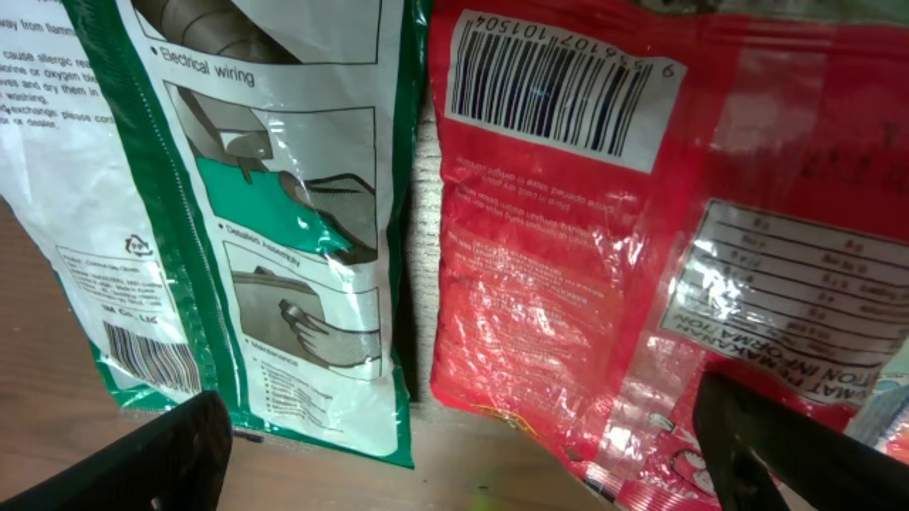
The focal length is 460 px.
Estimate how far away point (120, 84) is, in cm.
10.2
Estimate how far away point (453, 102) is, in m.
0.09
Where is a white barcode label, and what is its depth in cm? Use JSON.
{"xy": [547, 85], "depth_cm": 8.3}
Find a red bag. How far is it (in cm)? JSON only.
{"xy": [676, 146], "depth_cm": 7.9}
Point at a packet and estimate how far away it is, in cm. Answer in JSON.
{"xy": [206, 161], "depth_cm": 10.7}
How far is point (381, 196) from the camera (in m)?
0.11
